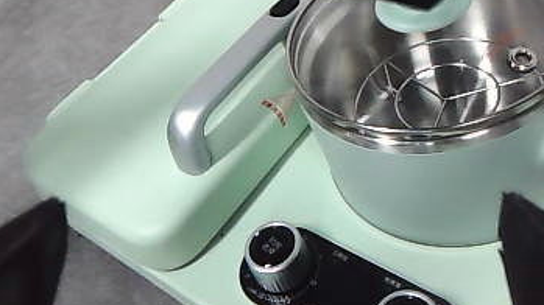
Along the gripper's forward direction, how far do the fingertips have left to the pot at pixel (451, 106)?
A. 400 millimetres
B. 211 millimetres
B
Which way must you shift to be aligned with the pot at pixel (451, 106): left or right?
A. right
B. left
A
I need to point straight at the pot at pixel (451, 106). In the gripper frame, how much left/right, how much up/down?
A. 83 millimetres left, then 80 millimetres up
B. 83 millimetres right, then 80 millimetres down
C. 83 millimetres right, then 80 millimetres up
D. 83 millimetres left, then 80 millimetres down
B
